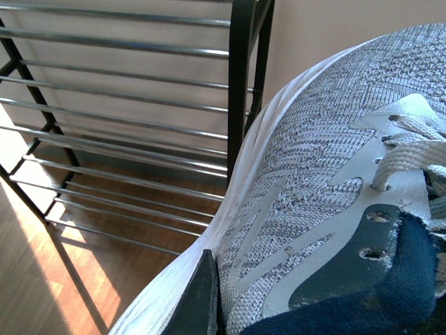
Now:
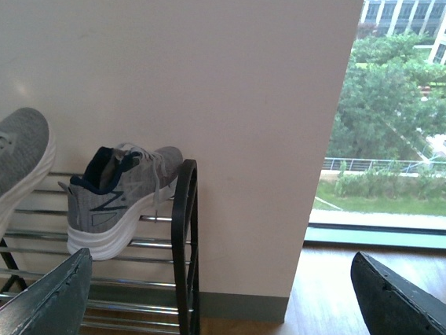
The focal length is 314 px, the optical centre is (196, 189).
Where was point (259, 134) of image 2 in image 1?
[361, 20]
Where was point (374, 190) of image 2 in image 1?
out of view
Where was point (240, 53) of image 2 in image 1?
out of view
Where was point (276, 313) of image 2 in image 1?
hidden
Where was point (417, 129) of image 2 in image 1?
out of view
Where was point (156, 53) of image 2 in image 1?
out of view
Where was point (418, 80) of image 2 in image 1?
out of view
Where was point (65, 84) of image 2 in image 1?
out of view
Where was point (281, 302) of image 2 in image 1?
hidden
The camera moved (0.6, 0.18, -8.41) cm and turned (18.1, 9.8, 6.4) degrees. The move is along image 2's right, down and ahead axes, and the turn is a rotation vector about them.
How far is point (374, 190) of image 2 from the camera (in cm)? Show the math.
Same point in image 1: out of view, so can't triangulate
Depth by eye ≈ 109.8 cm
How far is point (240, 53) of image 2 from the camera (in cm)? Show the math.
Same point in image 1: out of view, so can't triangulate
Depth by eye ≈ 49.1 cm
